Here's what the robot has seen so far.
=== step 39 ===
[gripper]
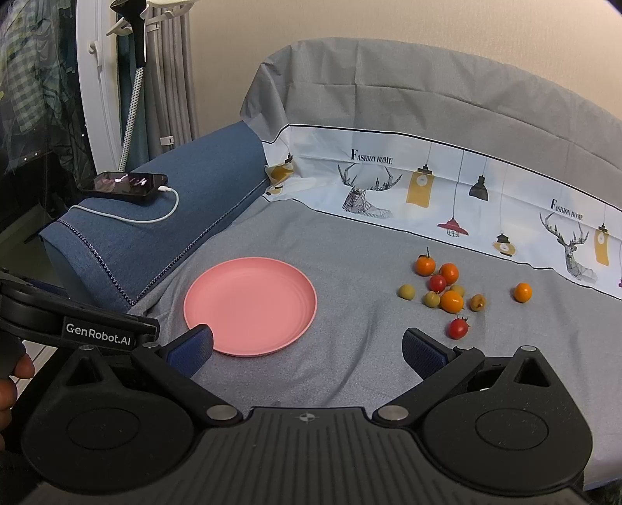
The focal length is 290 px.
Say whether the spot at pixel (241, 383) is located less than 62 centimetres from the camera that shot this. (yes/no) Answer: Yes.
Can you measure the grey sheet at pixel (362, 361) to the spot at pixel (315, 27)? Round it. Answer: My estimate is 95 centimetres.
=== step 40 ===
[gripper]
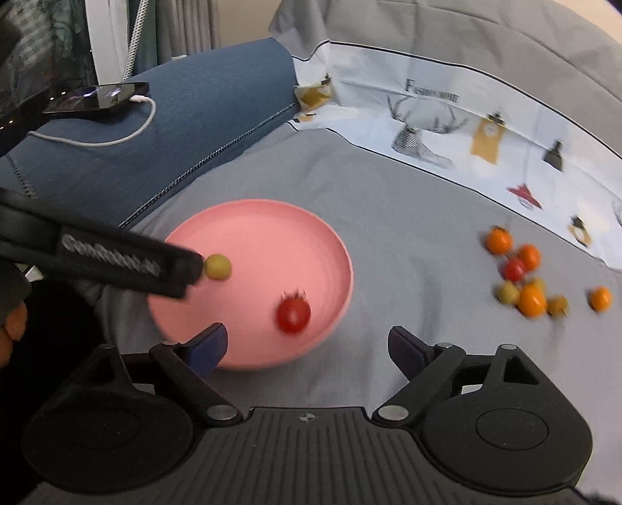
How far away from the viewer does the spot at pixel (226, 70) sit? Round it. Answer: It's about 38 centimetres away.
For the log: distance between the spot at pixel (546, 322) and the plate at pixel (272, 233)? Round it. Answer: Looks like 35 centimetres.
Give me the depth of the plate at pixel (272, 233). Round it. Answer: It's 32 centimetres away.
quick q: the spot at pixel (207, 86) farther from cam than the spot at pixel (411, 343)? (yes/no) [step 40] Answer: Yes.
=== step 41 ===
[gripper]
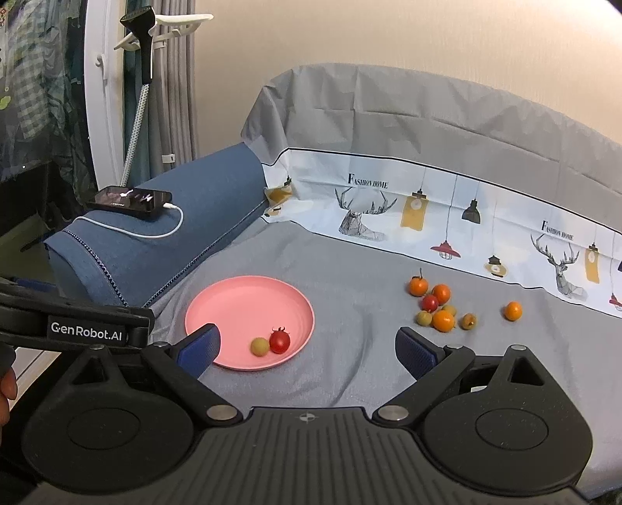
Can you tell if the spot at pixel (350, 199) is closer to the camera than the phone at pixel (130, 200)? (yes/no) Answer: No.
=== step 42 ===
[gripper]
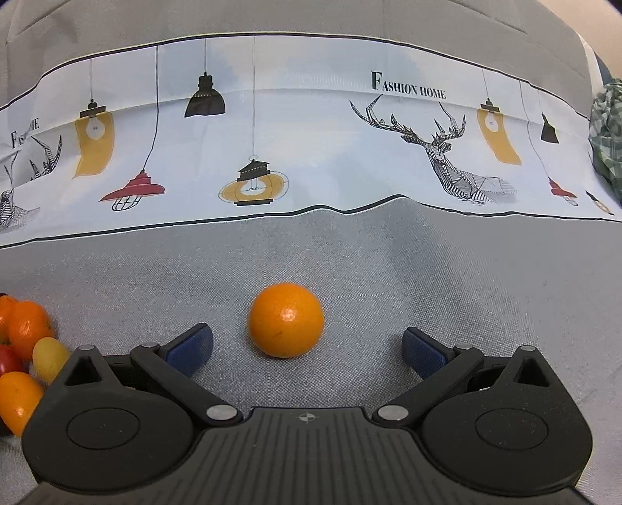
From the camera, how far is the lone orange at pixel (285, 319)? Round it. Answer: The camera is 13 centimetres from the lone orange at pixel (285, 319).
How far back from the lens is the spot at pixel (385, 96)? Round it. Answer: Looks like 37 centimetres.
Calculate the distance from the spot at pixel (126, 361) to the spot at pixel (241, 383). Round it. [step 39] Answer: They're about 29 centimetres apart.
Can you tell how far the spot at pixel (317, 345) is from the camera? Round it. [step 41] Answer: Roughly 43 centimetres.
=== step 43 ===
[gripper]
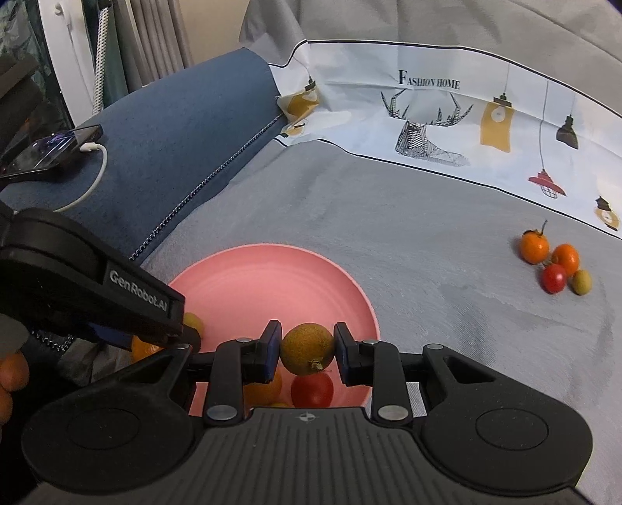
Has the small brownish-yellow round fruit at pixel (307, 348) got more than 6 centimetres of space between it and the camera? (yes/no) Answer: Yes.
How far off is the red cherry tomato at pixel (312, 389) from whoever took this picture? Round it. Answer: Roughly 19 centimetres.
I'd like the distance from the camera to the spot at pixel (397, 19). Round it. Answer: Somewhere near 38 centimetres.
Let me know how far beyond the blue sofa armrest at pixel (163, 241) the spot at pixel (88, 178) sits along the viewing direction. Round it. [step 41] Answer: 114 centimetres more distance.
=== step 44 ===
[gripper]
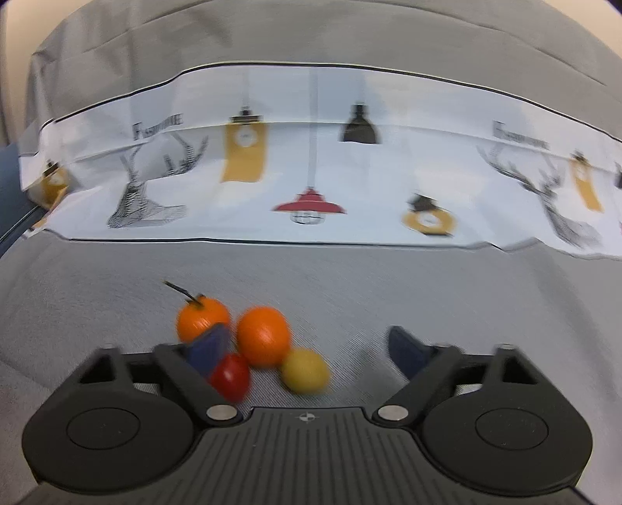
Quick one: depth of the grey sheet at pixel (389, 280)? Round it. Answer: I'd estimate 24 centimetres.
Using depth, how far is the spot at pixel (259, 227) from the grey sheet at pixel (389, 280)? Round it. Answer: Approximately 15 centimetres.
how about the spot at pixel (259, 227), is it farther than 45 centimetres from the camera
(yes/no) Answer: No.
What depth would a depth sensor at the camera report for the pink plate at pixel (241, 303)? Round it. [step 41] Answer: Roughly 48 centimetres.
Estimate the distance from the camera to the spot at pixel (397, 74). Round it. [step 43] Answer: That's 45 centimetres.
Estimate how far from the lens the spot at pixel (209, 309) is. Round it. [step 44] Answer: Roughly 18 centimetres from the viewpoint.
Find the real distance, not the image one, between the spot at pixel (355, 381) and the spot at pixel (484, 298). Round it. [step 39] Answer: Roughly 28 centimetres.
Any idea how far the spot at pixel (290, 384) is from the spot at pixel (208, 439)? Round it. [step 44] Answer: Best guess: 11 centimetres.
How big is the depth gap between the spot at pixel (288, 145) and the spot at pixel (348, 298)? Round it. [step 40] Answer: 20 centimetres more distance.
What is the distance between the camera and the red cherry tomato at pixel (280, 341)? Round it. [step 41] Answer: It's about 40 centimetres away.
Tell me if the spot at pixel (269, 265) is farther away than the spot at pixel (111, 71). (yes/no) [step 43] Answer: No.
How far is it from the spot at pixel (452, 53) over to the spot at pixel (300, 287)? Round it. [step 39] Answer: Best guess: 72 centimetres.
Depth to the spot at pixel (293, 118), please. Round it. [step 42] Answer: Somewhere near 35 centimetres.
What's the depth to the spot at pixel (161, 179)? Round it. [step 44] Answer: Estimated at 37 centimetres.
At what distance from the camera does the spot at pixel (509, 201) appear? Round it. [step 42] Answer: 29 centimetres or so.
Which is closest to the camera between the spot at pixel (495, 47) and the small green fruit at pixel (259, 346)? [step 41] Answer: Closer: the small green fruit at pixel (259, 346)
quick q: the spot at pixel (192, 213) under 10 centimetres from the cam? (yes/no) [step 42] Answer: No.
